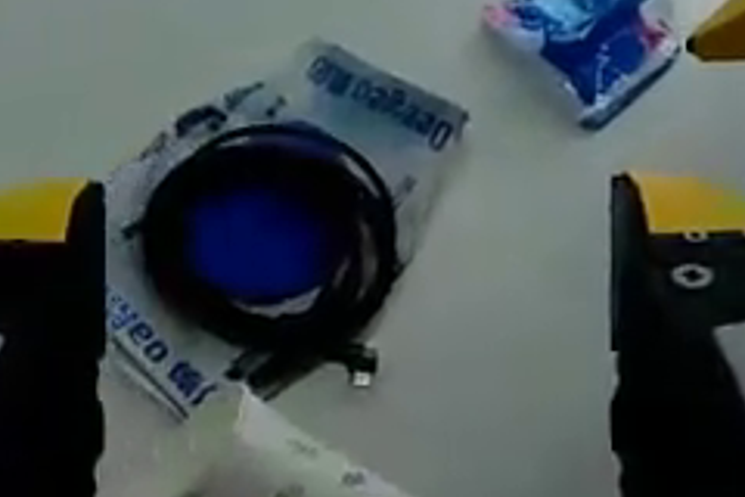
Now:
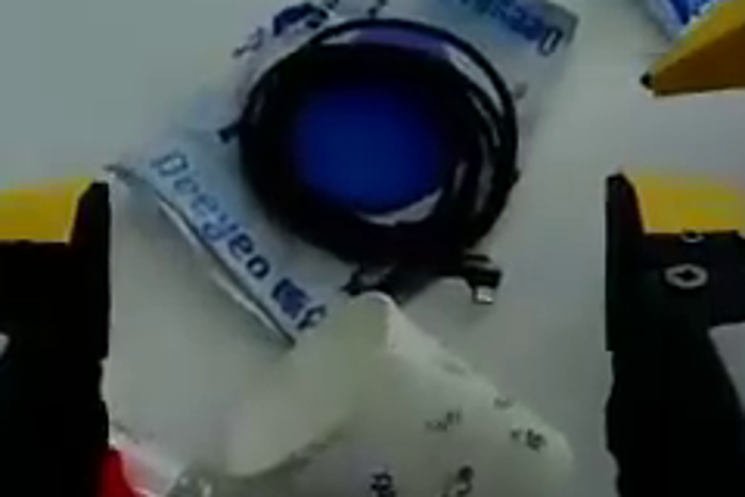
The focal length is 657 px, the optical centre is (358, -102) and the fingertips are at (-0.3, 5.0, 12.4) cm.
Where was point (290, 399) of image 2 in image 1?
[179, 463]
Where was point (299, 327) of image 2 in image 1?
[192, 403]
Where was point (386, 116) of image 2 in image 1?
[274, 215]
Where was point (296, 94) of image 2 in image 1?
[193, 195]
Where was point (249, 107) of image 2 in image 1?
[151, 206]
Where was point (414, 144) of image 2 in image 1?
[299, 241]
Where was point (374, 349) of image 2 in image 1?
[226, 434]
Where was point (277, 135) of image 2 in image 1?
[176, 233]
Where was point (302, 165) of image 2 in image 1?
[197, 261]
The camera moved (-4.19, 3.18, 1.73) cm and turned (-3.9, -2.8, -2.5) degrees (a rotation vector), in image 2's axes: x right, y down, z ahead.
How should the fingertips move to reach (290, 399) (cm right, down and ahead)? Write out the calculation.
In image 1: (179, 463)
Lens distortion: too large to triangulate
Estimated depth ~ 13.8 cm
Right of the camera ~ -1.8 cm
Down from the camera ~ 13.5 cm
Offset = (right, down, depth) - fingertips = (-1.8, 13.5, 13.8) - (-0.3, 5.0, 12.4) = (-1.5, 8.5, 1.4) cm
Is that point where the fingertips would close? no
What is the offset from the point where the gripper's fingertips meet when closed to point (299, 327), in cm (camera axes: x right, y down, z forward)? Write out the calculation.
In image 1: (192, 403)
Lens distortion: too large to triangulate
Estimated depth ~ 19.0 cm
Right of the camera ~ -2.0 cm
Down from the camera ~ 14.7 cm
Offset = (right, down, depth) - fingertips = (-2.0, 14.7, 19.0) - (-0.3, 5.0, 12.4) = (-1.7, 9.7, 6.6) cm
Is that point where the fingertips would close? no
